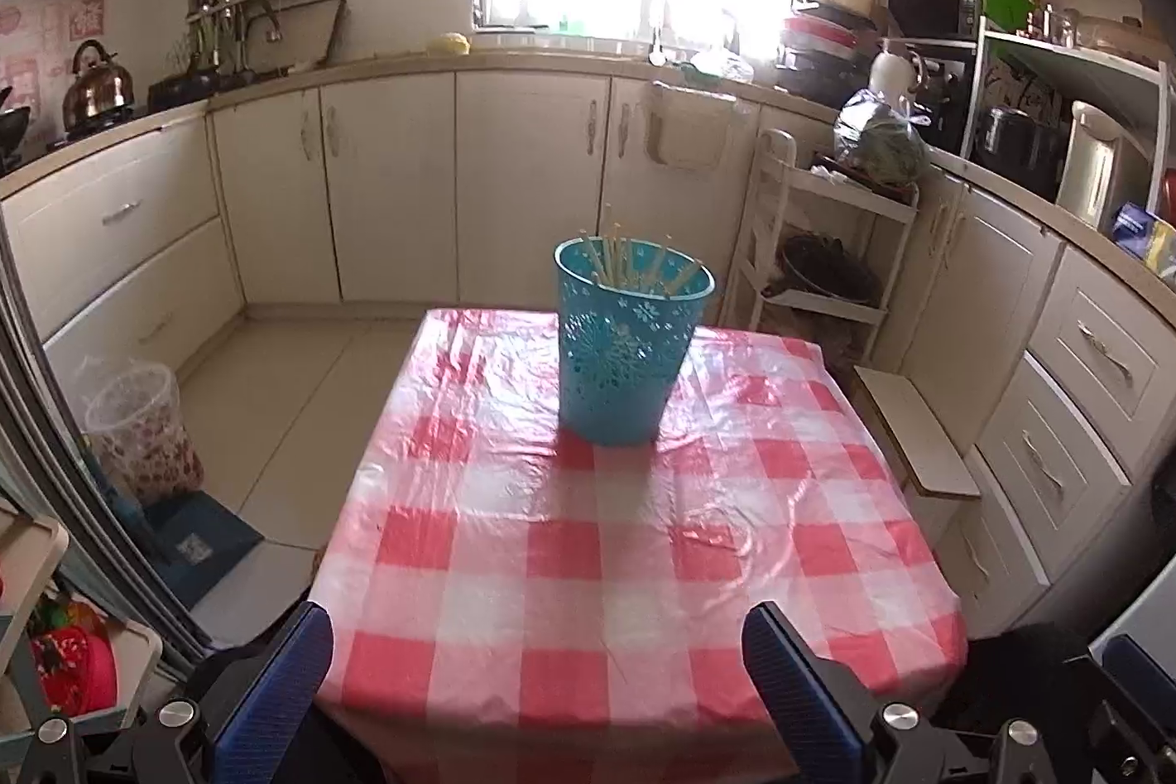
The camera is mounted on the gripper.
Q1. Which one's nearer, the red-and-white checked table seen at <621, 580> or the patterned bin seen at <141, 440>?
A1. The red-and-white checked table.

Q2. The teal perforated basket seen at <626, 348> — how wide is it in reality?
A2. About 11.2 centimetres.

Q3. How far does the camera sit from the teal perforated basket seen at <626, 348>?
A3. About 38.8 centimetres.

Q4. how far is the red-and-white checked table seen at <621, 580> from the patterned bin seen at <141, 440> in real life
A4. About 93.1 centimetres.

